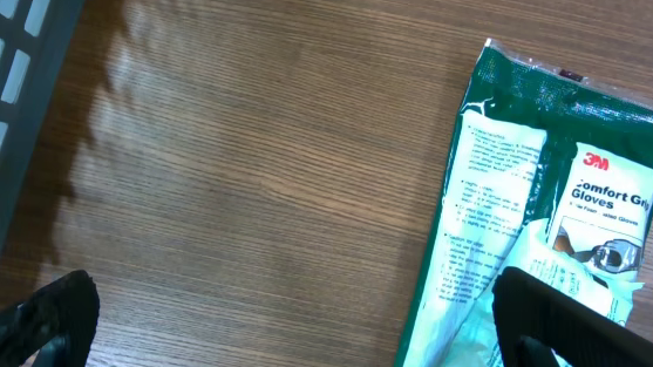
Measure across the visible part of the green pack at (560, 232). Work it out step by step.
Real span ≈ 12.6 cm
Endpoints: (439, 202), (641, 253)
Span in the image = sqrt((641 - 439)^2 + (253 - 202)^2) = 208 px
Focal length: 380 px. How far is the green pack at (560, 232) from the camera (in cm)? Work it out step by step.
Depth = focal length * real span / span in the image = 380 * 12.6 / 208 = 23.0 cm
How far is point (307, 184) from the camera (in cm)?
23.8
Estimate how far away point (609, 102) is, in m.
0.24
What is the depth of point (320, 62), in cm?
24.4
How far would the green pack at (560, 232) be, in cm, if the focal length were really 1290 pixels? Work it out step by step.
Depth = focal length * real span / span in the image = 1290 * 12.6 / 208 = 78.1 cm
